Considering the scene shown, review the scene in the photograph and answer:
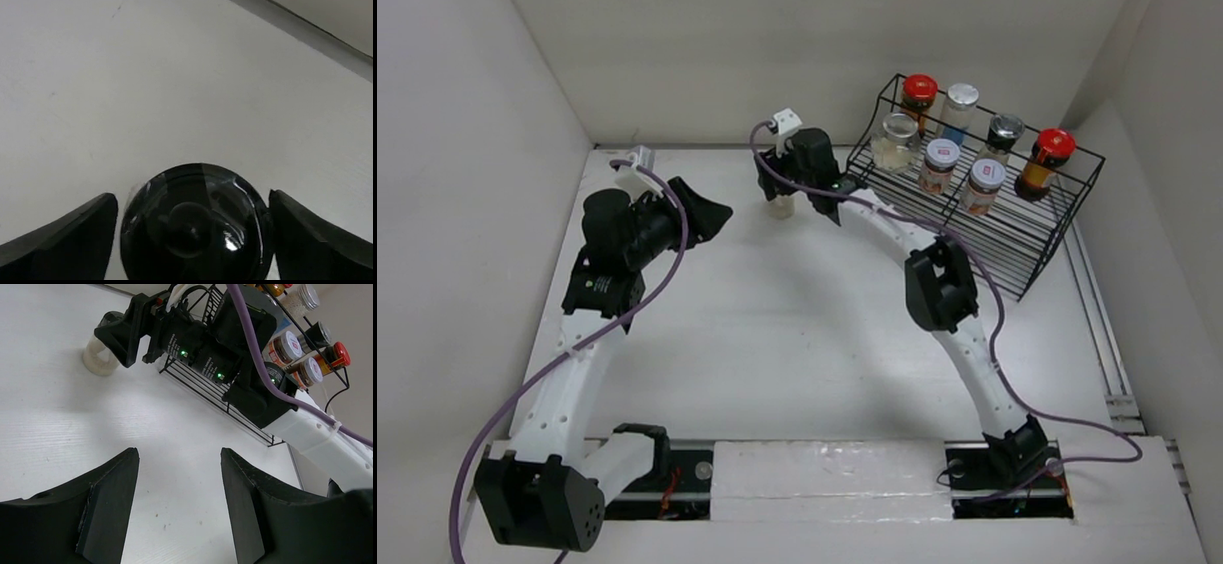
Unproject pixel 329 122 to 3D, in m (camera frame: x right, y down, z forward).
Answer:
(0.109, -0.014, 0.255)

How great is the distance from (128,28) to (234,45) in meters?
0.092

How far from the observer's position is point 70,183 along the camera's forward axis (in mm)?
257

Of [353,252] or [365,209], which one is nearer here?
[353,252]

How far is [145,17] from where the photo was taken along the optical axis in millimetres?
301

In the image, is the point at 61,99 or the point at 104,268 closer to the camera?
the point at 104,268

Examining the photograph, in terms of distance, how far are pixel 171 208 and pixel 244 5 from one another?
0.227m

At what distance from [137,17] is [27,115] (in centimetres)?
12.3

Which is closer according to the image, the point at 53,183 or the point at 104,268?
the point at 104,268

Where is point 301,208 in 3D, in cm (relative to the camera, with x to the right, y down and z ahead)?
(4.0, 2.4, 11.5)

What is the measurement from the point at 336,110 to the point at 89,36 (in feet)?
0.701

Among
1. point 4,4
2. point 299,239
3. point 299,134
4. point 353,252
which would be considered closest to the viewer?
point 353,252

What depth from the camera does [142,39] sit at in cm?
29.4

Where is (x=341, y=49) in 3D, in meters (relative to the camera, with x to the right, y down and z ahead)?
(0.128, -0.074, 0.276)

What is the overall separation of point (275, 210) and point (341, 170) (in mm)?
135

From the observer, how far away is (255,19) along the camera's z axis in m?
0.291

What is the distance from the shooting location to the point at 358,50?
0.277m

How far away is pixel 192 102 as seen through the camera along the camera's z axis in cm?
27.1

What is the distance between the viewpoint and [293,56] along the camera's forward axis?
0.907 feet

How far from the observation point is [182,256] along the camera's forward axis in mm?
123

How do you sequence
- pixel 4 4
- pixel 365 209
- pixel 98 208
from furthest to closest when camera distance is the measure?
pixel 4 4
pixel 365 209
pixel 98 208

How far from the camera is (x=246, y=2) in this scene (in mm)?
298

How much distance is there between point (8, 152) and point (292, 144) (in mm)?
219
